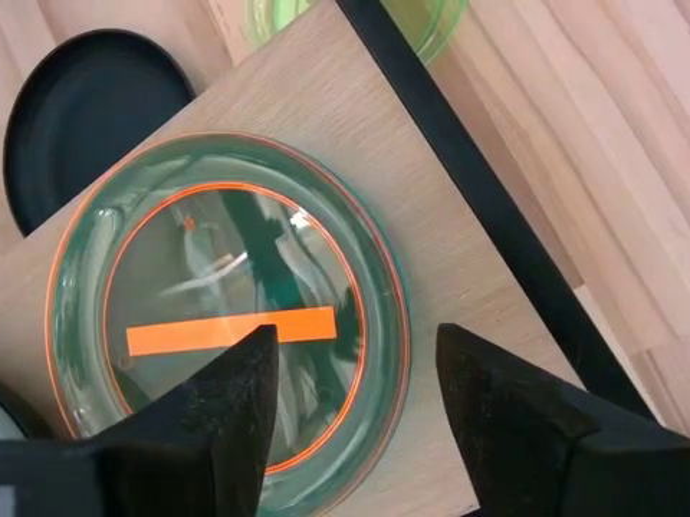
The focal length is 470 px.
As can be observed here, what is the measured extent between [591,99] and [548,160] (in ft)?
0.140

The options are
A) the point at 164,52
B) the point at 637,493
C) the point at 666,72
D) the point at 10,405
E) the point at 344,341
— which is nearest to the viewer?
the point at 637,493

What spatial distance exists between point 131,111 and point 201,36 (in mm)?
81

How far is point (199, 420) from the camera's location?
0.061 m

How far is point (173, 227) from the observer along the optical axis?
0.611ft

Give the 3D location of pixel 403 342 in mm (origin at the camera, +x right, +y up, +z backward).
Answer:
(20, -30, -168)

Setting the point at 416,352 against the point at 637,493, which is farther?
the point at 416,352

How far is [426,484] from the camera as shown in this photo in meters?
0.171

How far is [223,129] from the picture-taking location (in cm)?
18.7

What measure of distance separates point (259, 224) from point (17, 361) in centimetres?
14.5

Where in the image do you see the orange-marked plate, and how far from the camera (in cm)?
(229, 308), 18.0 cm

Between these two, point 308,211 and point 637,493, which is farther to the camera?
point 308,211

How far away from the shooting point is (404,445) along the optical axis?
173 millimetres

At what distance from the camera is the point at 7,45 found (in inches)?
16.29

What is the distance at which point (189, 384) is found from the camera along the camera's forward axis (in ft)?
0.237

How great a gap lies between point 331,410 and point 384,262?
57 millimetres

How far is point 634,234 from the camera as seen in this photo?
0.282m

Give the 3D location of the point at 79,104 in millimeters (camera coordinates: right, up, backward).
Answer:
(-220, 128, -374)
